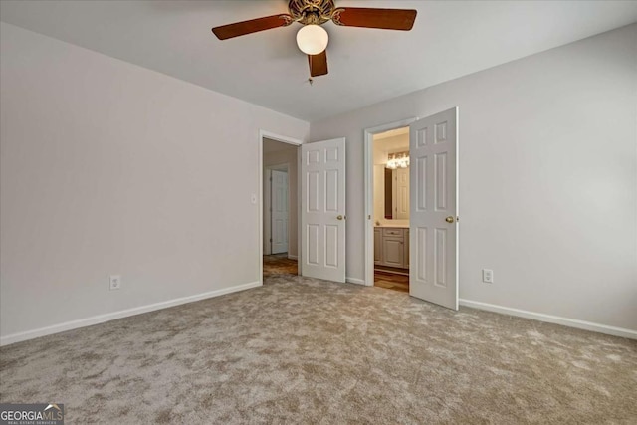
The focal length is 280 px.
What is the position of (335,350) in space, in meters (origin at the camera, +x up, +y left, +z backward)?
(-0.95, -0.12, -1.95)

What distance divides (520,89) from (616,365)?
2.28m

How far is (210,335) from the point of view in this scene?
220cm

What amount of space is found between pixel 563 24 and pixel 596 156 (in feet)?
3.48

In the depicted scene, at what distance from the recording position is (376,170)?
19.4ft

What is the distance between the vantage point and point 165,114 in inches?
116

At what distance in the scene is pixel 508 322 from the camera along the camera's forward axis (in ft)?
8.11

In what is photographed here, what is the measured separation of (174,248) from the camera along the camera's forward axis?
117 inches

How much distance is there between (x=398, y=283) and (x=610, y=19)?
3.26 meters

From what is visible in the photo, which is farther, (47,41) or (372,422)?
(47,41)

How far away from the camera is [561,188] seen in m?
2.43

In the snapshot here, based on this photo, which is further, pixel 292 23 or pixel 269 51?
pixel 269 51

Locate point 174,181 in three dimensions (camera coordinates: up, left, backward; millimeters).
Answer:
(327, 1524, -2992)

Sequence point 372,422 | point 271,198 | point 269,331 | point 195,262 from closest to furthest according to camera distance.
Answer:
1. point 372,422
2. point 269,331
3. point 195,262
4. point 271,198

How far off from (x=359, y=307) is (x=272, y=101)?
2.70 metres

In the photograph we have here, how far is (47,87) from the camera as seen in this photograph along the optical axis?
89.4 inches

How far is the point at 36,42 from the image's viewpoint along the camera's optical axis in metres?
2.23

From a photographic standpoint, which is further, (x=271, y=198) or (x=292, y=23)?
(x=271, y=198)

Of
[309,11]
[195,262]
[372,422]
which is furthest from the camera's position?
[195,262]

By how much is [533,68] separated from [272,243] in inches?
223

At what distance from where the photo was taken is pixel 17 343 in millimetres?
2074

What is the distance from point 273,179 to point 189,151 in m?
3.91

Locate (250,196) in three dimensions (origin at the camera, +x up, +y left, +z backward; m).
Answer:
(0.21, 0.90, -3.71)
